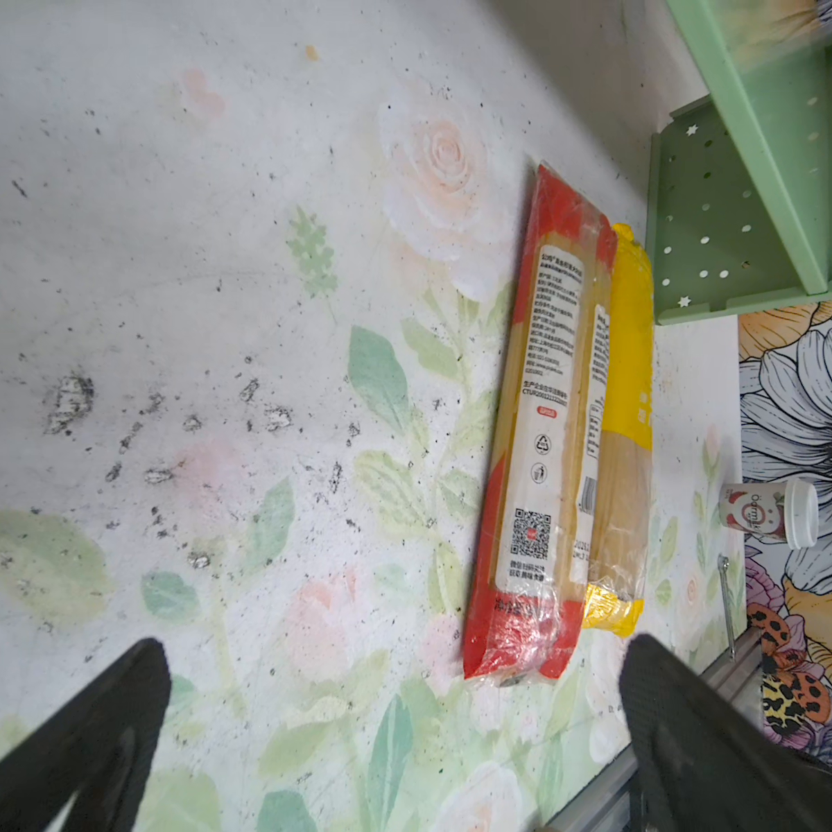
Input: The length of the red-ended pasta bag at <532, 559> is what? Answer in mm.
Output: 275 mm
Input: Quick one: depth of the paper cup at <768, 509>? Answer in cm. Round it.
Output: 51 cm
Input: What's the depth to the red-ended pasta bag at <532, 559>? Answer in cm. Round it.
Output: 25 cm
